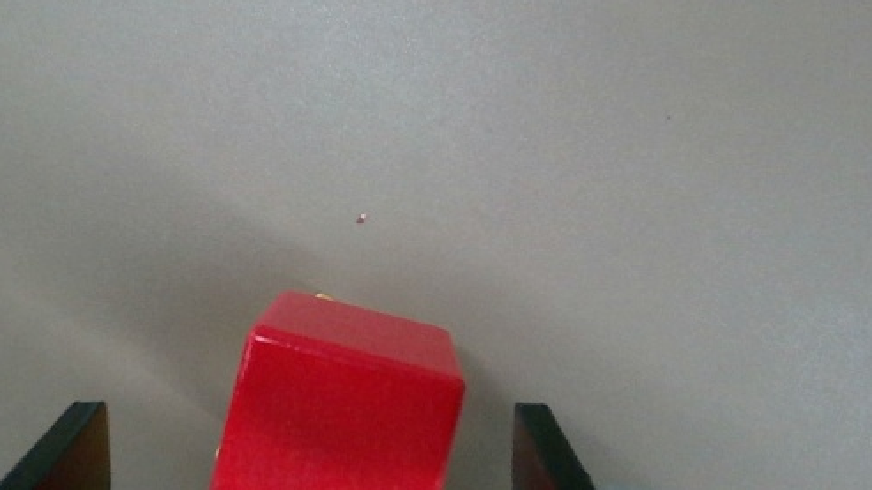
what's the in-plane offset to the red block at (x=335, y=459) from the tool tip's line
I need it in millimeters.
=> 6 mm right and 8 mm down.
